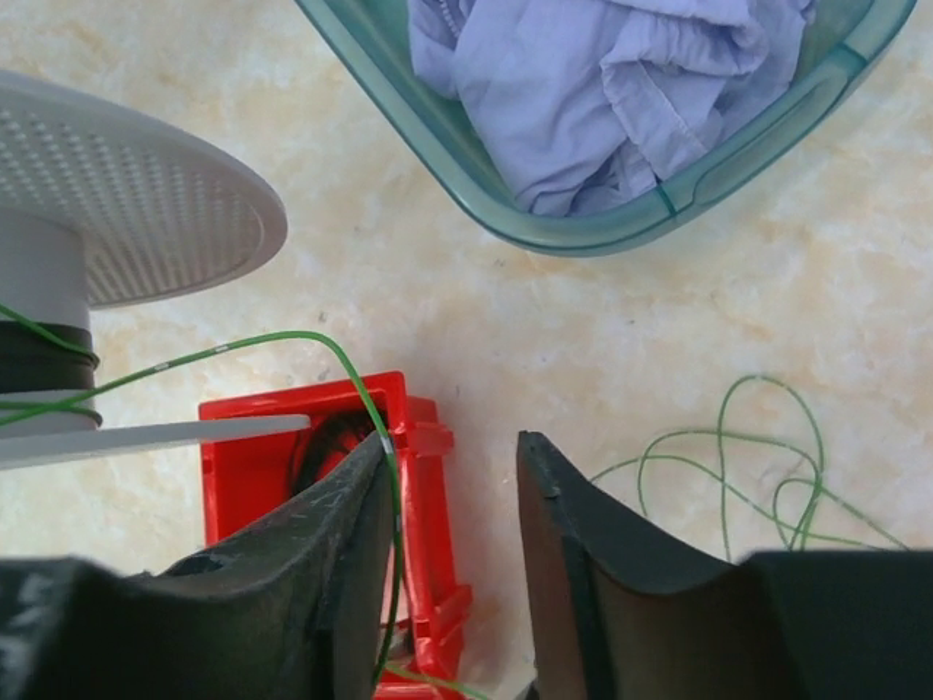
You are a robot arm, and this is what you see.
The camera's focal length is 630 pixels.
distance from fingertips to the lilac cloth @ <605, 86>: 25cm
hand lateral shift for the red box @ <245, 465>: left by 13cm
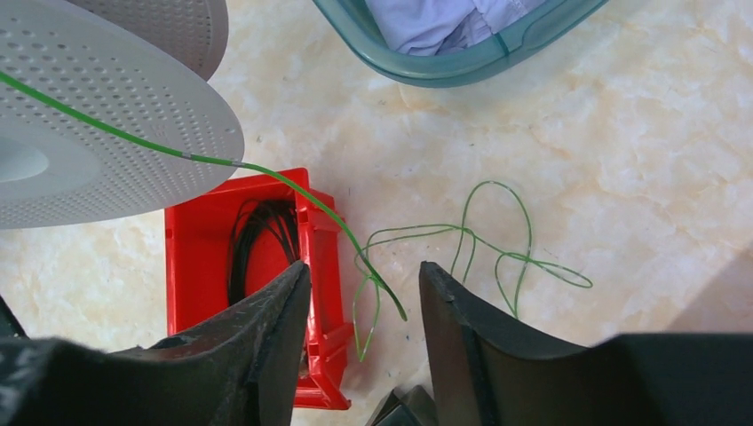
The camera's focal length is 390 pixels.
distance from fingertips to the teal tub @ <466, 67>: 16cm
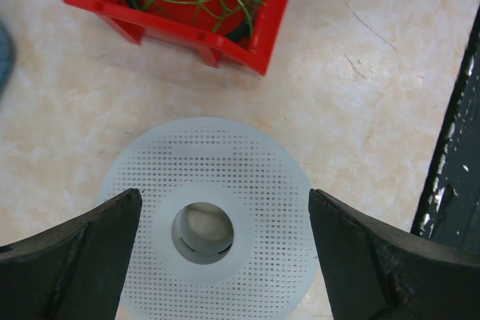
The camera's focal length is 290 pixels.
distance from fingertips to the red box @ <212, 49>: 15cm
